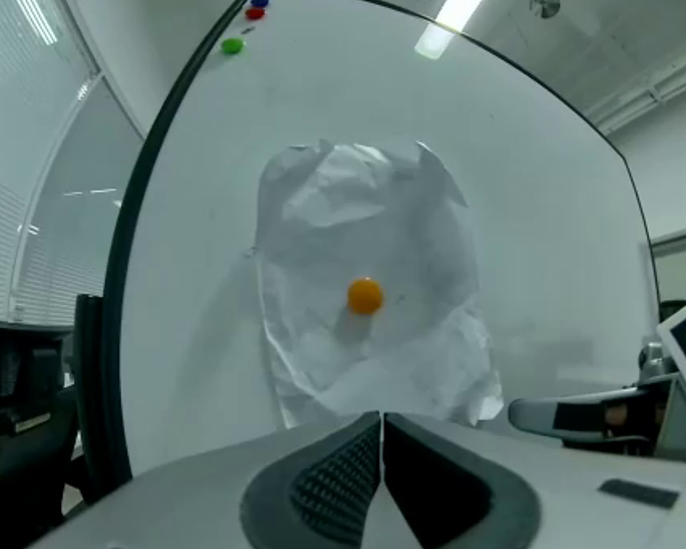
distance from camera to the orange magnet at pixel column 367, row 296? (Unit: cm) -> 19.4 centimetres.
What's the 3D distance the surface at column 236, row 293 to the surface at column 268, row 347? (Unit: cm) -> 4.9 centimetres.
